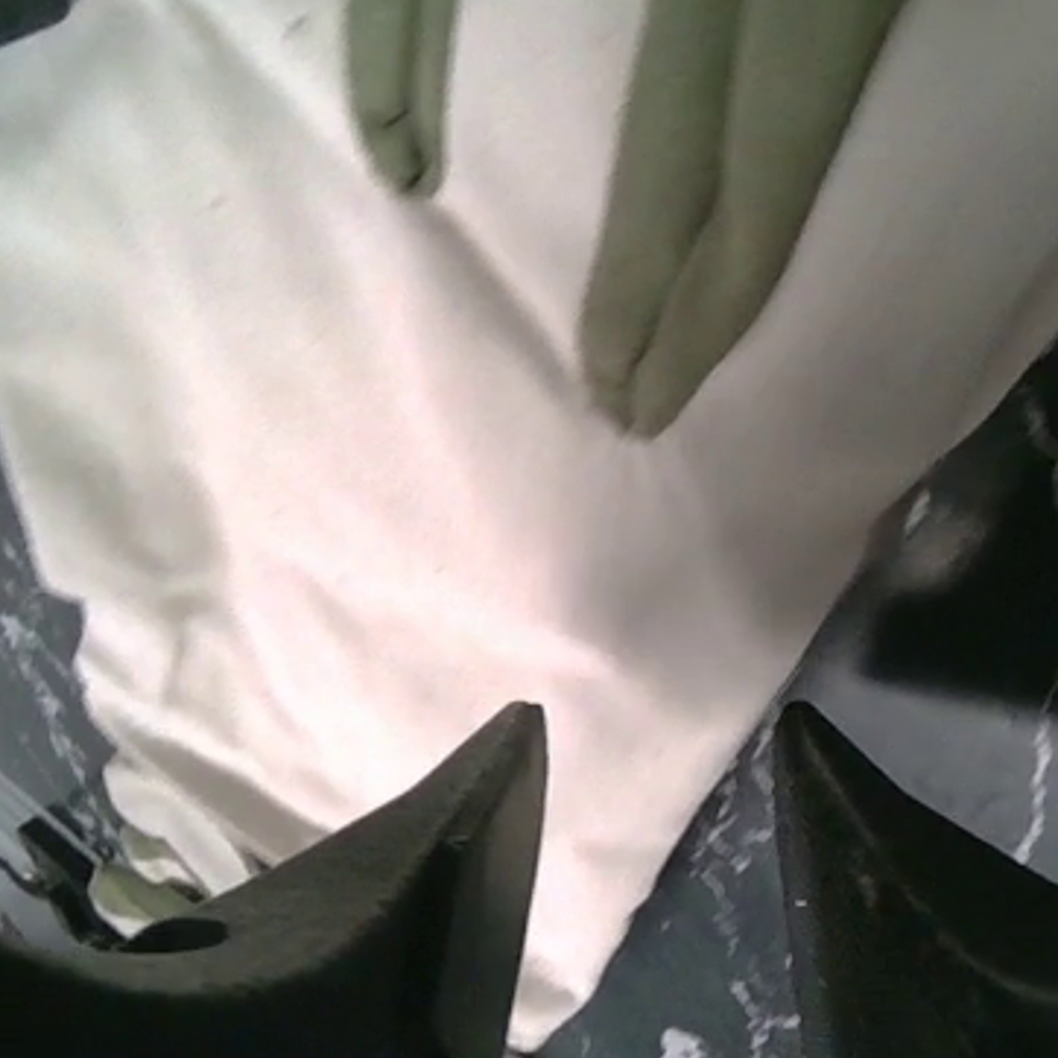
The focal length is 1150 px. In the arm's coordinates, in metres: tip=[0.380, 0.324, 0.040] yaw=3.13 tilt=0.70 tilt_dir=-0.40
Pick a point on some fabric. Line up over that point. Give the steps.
Fabric: pixel (331, 489)
Going straight down, the gripper lands at: (673, 713)
Offset right in the picture ~ -0.056 m
Offset up in the picture ~ 0.017 m
Picture right, in the arm's axes = (cos(yaw), sin(yaw)) = (cos(3.13), sin(3.13)) = (-1.000, 0.012)
Picture up, in the arm's axes = (-sin(yaw), cos(yaw)) = (-0.012, -1.000)
Move = offset right * picture right + offset up * picture up = -0.056 * (-1.000, 0.012) + 0.017 * (-0.012, -1.000) = (0.056, -0.018) m
Target = tip + move = (0.380, 0.324) + (0.056, -0.018) = (0.436, 0.306) m
Length of the move = sqrt(0.056**2 + (-0.018)**2) = 0.059 m
Lined up to begin with (within 0.02 m)? 0.059 >= 0.02, so no
